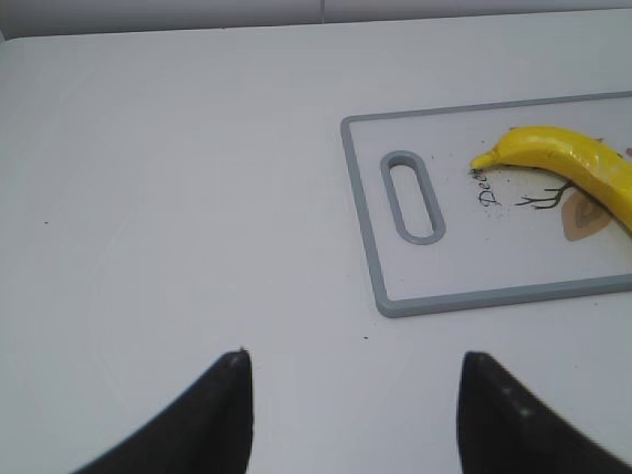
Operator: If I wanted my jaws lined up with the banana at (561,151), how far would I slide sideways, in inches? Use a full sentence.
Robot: Compared with the fingertips, the banana at (561,151) sits off to the side by 7 inches right.
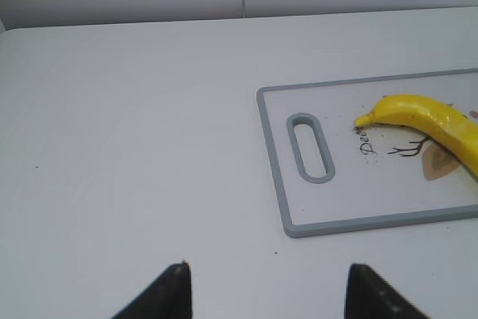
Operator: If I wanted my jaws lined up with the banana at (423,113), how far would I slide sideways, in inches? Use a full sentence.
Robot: Compared with the fingertips, the banana at (423,113) sits off to the side by 7 inches right.
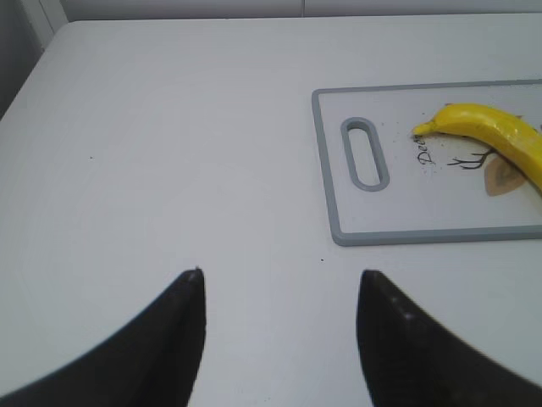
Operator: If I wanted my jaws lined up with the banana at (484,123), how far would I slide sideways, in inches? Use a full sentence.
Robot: Compared with the fingertips, the banana at (484,123) sits off to the side by 9 inches right.
